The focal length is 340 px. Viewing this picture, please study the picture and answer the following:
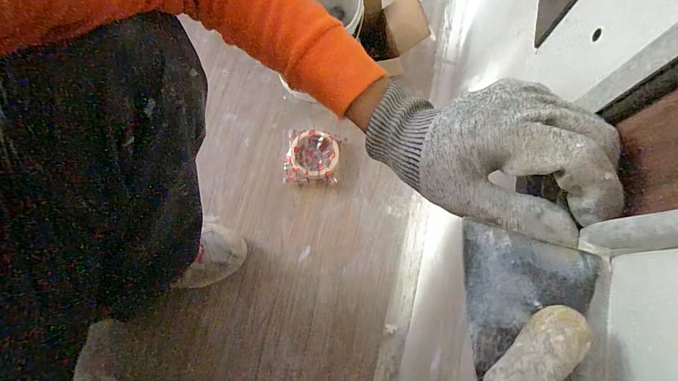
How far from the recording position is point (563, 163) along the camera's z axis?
162 millimetres

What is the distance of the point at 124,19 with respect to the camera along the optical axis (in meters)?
0.283

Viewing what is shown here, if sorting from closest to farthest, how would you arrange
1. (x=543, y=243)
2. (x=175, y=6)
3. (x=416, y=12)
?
(x=543, y=243) < (x=175, y=6) < (x=416, y=12)

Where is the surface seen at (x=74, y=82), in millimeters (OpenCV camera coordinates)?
(-248, -101, 319)

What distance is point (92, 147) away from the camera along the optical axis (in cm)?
38.2

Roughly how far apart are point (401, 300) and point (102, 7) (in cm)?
59.5

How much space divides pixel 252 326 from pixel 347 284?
7.63 inches

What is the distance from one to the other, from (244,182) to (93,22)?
1.493ft

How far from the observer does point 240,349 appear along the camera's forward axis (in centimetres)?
62.7

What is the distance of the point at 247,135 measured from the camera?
742 millimetres

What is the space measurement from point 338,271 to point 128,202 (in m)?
0.379

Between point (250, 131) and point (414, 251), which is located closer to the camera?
point (414, 251)

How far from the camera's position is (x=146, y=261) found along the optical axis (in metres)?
0.508

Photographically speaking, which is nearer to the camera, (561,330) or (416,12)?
(561,330)

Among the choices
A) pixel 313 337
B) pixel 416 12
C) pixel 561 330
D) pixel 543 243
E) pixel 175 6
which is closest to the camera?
pixel 561 330

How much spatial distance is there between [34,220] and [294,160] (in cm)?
40.5

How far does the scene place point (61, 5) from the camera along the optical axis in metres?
0.264

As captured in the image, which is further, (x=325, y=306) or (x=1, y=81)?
(x=325, y=306)

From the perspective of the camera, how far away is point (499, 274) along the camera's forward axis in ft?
0.525

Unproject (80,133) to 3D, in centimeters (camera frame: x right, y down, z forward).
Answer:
(-27.6, -6.1, 36.4)

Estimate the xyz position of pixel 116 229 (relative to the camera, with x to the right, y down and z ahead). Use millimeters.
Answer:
(-306, 53, 468)

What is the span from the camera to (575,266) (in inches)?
6.50

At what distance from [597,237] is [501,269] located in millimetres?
53
